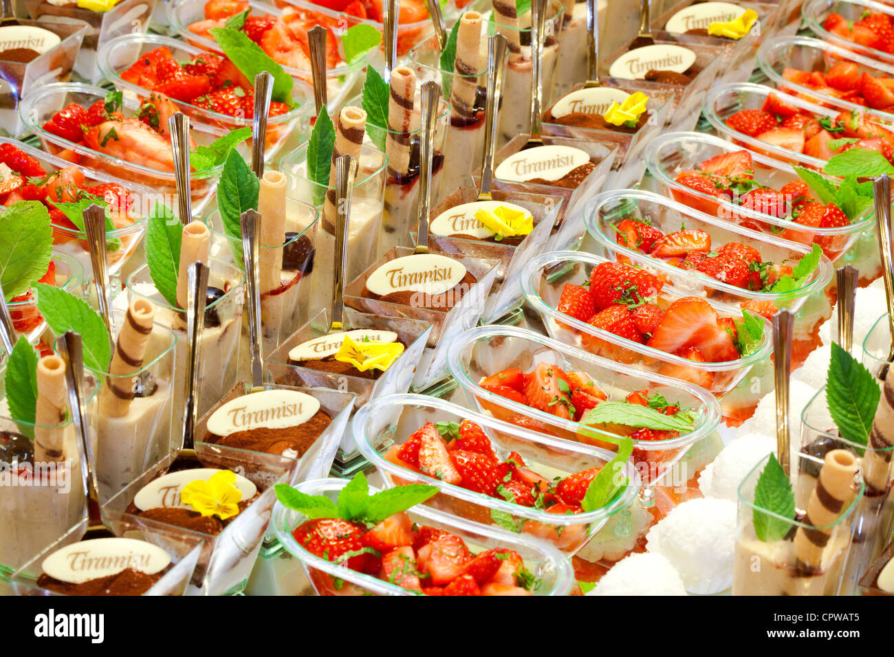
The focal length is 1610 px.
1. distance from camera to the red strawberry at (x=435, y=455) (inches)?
approximately 25.2 in
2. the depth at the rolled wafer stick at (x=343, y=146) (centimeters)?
approximately 77.5 cm
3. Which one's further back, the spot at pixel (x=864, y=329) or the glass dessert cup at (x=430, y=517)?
the spot at pixel (x=864, y=329)
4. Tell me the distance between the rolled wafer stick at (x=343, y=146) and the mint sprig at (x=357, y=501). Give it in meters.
approximately 0.226 m
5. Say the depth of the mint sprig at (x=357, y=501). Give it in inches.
approximately 24.0 in
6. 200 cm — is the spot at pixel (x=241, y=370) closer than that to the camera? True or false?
true
